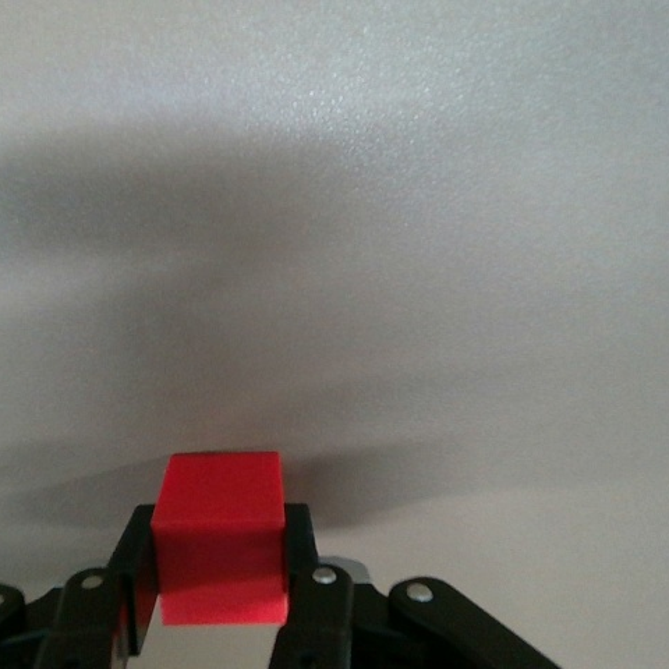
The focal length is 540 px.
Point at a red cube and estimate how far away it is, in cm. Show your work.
Location: (218, 521)
Edges: (217, 453), (220, 623)
Apparent span = √((220 − 217)² + (623 − 453)²) = 170 px
Actual span ≈ 4.7 cm
Distance = focal length × actual span ÷ apparent span = 540 × 4.7 ÷ 170 = 14.9 cm
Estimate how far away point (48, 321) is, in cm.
15.7
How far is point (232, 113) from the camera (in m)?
0.139
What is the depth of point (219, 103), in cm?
13.9
